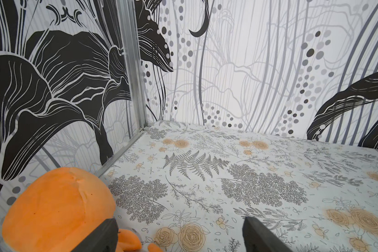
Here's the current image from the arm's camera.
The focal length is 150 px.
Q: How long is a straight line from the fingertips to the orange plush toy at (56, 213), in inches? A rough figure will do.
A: 6 inches, roughly.
